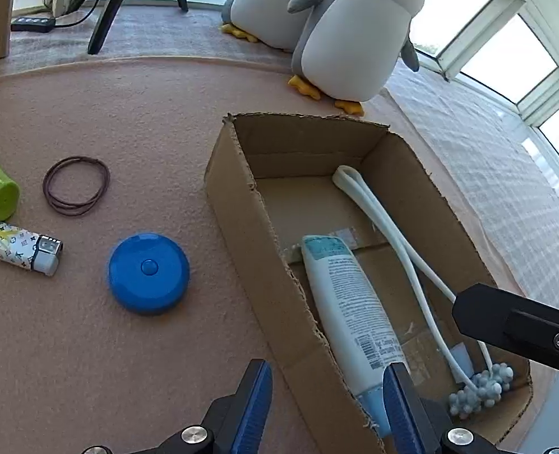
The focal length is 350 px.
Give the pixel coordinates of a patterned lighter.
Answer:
(9, 245)

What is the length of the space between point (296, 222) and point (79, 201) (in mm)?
162

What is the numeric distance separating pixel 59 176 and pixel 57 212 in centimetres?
3.2

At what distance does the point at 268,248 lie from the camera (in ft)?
0.573

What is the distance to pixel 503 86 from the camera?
3.353ft

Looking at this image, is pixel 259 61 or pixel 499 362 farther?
pixel 259 61

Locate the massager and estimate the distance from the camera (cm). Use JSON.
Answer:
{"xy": [410, 266], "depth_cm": 24.7}

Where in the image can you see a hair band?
[77,186]

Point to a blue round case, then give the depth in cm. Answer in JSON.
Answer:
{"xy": [148, 273], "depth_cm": 18.7}

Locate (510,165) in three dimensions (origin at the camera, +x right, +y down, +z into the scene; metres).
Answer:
(0.516, -0.162, 0.653)

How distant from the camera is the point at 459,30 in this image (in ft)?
2.361

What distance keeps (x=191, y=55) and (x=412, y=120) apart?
0.342 meters

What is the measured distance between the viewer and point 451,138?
543 mm

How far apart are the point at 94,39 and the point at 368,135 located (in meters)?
0.310

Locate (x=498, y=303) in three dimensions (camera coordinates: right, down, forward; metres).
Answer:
(0.073, 0.024, 0.097)

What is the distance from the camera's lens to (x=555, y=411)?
0.274m

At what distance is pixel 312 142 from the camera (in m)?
0.271

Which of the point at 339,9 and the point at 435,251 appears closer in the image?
the point at 435,251

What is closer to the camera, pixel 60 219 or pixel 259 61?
pixel 60 219

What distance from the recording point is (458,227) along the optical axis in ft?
0.839

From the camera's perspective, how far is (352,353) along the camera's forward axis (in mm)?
184
